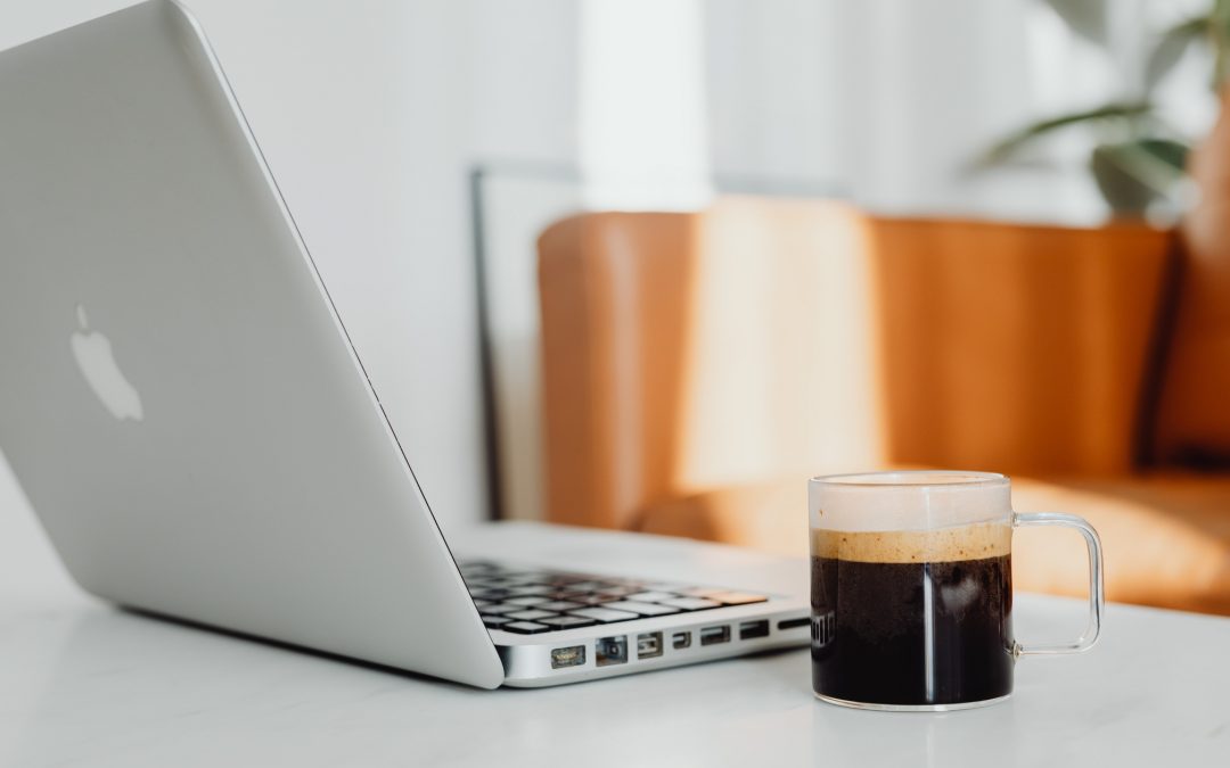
- What's the overall length of the keyboard key at (640,608)?
- 3.2 cm
- Can you see whether the coffee foam layer at (916,544) or the laptop keyboard at (580,597) is farther from the camera?
- The laptop keyboard
- How long is the coffee foam layer at (916,544)?
- 7.2 cm
- From this photo, how wide is the glass coffee mug at (921,588)?
- 10.5 cm
- From the camera's point of view, which is nearer: the plant leaf at (1063,123) or the glass coffee mug at (921,588)?
- The glass coffee mug
- What's the as-the-crow-flies distance from the glass coffee mug at (921,588) to the coffee foam layer at (916,544)?
- 1.6 cm
- What's the z-distance of the keyboard key at (640,608) from the camera?
- 83.2 cm
